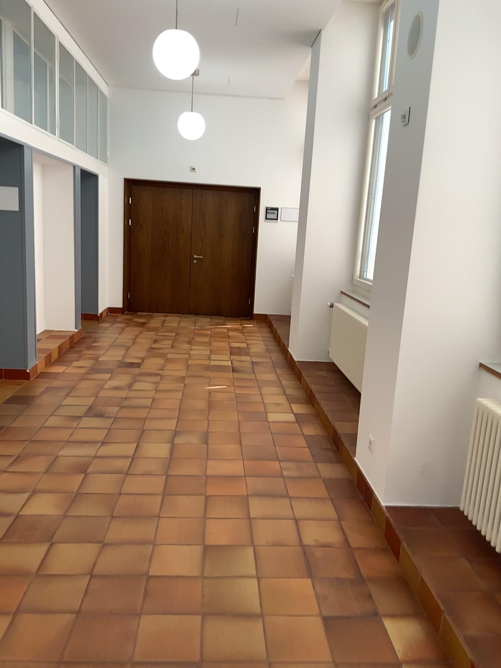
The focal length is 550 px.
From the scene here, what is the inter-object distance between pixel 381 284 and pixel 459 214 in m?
0.62

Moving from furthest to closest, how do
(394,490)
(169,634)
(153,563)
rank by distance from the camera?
(394,490)
(153,563)
(169,634)

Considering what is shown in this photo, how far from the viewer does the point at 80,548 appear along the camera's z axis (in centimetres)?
266

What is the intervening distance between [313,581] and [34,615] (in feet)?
3.91

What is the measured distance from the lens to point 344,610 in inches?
92.1

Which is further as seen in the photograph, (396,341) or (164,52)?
(164,52)

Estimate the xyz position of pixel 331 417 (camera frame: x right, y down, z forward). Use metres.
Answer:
(0.68, 0.75, 4.57)

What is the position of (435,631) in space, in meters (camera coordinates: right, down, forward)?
(0.75, 1.23, 2.23)

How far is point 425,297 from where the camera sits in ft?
9.41

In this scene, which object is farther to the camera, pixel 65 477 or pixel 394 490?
pixel 65 477

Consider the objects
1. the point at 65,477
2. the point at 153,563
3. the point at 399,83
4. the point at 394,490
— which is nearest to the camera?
the point at 153,563

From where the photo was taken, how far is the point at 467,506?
2.81 m

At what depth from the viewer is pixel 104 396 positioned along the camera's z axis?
4.83m

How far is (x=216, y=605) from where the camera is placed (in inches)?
91.6

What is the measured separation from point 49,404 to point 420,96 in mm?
3570

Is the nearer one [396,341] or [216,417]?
[396,341]

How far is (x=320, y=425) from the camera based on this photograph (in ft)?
14.6

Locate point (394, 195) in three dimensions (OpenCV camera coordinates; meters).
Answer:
(0.79, -0.72, 3.04)

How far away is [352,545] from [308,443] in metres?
1.31

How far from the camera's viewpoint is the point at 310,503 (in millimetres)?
3219

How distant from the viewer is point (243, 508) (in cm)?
311

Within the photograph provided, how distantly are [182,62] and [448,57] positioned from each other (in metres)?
2.47

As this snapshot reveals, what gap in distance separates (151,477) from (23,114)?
3.33 meters
